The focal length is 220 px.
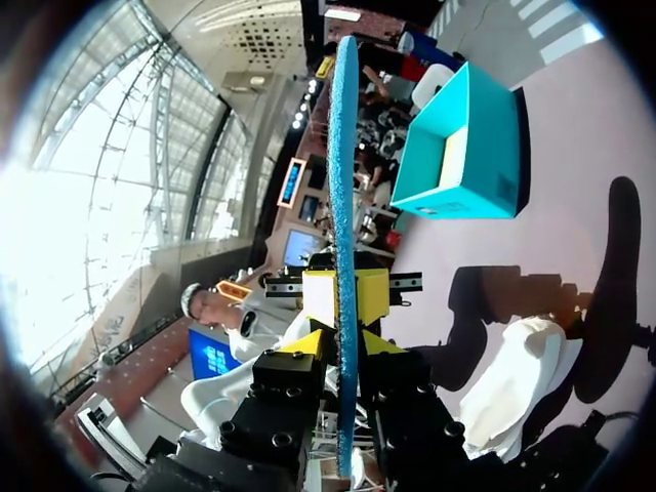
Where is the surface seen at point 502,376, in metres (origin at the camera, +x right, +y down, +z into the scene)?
(0.218, 0.170, 0.196)

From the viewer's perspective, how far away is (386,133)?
3.937 m

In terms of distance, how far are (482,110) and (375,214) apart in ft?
8.346

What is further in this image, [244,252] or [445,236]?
[244,252]

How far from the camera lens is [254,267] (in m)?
7.053

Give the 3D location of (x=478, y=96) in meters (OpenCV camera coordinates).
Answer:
(0.246, -0.281, 0.256)

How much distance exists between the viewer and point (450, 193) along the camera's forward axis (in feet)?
1.057

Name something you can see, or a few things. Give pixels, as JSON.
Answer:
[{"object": "box", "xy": [461, 133]}, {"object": "shoe", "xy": [513, 390]}, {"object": "insole", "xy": [344, 185]}]

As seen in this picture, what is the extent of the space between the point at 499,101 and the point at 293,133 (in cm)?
716.7

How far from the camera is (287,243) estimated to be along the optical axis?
7.118 metres

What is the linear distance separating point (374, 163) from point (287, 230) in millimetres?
4812

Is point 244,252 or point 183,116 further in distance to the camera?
point 244,252

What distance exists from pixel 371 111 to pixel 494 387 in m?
4.068

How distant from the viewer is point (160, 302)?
3577mm

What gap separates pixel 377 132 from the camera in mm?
4085

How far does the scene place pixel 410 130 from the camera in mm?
603

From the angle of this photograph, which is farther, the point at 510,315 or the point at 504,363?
the point at 510,315

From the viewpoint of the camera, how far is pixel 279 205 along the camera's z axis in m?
6.967
